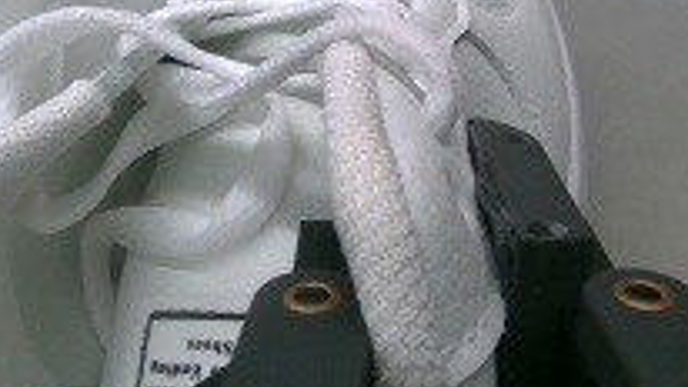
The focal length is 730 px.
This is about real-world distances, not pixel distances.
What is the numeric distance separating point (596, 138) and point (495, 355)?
0.163 meters

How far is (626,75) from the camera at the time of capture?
0.233 metres

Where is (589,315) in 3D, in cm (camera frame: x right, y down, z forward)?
(2.4, 1.2, 7.1)

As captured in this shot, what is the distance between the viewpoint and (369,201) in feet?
0.258

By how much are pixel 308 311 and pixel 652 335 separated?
0.032m

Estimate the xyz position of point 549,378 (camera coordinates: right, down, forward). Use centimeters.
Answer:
(2.2, 2.0, 7.9)

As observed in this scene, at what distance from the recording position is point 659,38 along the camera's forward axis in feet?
0.778

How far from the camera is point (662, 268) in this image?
0.200 m

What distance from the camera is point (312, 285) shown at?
76mm

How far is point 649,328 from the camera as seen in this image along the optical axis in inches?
2.63

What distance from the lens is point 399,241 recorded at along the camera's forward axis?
7.6 centimetres

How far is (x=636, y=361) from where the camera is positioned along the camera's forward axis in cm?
6.3

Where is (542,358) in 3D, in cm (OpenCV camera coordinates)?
(2.2, 1.8, 7.9)

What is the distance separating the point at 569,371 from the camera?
0.256ft
